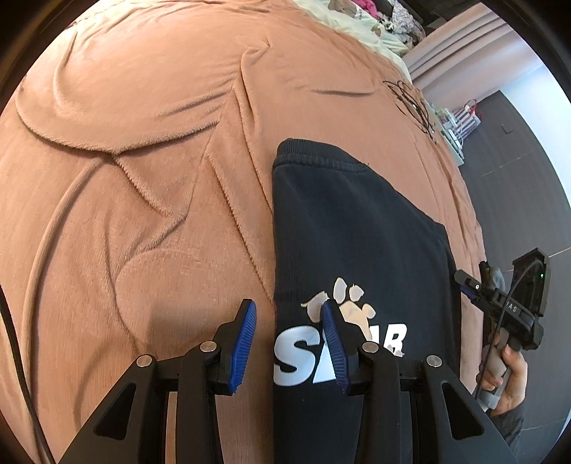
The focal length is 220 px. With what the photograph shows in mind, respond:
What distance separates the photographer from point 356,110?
0.275 m

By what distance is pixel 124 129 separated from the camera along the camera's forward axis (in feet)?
0.330

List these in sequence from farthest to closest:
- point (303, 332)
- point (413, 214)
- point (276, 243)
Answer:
point (413, 214)
point (276, 243)
point (303, 332)

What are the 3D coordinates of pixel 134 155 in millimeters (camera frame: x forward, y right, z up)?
(102, -94, 55)

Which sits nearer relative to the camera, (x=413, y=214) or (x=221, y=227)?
(x=221, y=227)

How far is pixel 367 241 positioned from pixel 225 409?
14.6 centimetres

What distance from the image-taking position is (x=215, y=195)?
12.6 centimetres

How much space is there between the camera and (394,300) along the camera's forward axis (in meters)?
0.163

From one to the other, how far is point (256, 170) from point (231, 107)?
0.227 feet

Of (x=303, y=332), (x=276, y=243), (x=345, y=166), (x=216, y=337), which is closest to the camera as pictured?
(x=216, y=337)

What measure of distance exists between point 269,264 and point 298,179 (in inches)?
2.27

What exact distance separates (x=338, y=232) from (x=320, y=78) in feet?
0.883

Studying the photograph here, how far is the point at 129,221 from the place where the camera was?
0.310ft

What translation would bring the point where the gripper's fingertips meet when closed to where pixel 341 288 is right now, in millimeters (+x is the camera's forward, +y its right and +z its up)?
(0, 33, 8)

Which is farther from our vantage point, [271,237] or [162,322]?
[271,237]

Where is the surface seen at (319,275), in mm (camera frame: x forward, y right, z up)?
(123, 18, -17)

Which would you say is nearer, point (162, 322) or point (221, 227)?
point (162, 322)

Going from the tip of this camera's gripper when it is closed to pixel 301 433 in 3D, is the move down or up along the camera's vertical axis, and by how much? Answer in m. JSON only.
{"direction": "down", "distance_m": 0.070}

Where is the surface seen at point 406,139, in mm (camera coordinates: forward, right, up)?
(351, 236, 210)

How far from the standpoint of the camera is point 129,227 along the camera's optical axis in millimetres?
93

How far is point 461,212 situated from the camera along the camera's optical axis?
409 millimetres

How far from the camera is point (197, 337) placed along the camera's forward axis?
3.84 inches

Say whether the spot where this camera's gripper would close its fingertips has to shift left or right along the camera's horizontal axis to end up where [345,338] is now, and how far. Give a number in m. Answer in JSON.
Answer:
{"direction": "right", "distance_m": 0.024}

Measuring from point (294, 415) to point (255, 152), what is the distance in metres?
0.172

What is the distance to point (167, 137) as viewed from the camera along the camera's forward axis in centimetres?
11.6

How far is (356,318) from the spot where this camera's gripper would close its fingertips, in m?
0.047

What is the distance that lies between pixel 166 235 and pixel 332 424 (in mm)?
145
